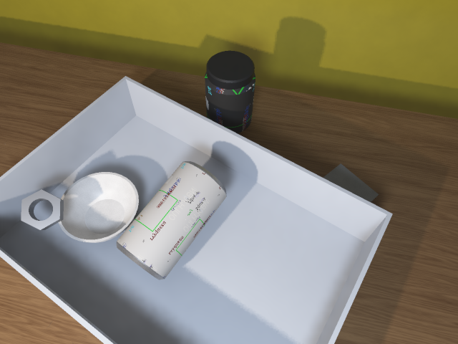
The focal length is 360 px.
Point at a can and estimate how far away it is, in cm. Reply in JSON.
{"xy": [172, 219], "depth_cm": 37.0}
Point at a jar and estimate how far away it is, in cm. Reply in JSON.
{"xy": [230, 89], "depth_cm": 46.0}
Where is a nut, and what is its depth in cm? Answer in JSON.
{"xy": [30, 206], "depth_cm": 39.0}
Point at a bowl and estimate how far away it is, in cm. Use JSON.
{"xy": [99, 207], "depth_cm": 45.3}
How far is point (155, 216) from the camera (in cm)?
37.1
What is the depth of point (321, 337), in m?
0.36
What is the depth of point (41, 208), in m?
0.46
